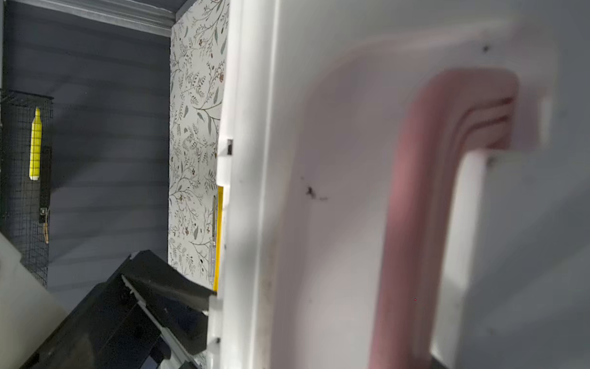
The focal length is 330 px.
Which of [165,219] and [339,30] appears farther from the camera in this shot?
[165,219]

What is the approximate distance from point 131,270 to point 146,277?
1.3cm

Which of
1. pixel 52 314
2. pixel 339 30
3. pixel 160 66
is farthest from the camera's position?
pixel 160 66

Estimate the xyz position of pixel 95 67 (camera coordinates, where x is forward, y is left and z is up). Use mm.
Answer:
(703, 477, 263)

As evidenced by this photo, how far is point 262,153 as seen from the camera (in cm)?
7.6

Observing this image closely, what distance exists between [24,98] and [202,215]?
1.425ft

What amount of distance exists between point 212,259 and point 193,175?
0.573ft

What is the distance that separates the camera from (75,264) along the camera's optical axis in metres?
0.701

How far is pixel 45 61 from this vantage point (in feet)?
2.085

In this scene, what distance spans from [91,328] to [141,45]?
789 mm

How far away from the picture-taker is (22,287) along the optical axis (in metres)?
0.140

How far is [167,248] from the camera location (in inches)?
33.04

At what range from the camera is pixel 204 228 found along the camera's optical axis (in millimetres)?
626

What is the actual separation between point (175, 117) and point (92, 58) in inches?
9.36

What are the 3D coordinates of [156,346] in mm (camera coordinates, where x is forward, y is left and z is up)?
(195, 87, -94)

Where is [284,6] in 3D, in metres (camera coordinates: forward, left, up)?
(0.063, 0.002, 0.033)

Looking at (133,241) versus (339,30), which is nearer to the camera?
(339,30)

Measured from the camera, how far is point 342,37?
0.217 ft

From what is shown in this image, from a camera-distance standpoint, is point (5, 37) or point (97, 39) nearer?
point (5, 37)

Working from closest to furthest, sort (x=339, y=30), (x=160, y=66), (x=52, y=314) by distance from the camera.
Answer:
(x=339, y=30) < (x=52, y=314) < (x=160, y=66)

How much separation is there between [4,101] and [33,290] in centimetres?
66.0

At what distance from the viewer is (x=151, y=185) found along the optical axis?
2.630ft

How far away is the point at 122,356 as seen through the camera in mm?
174
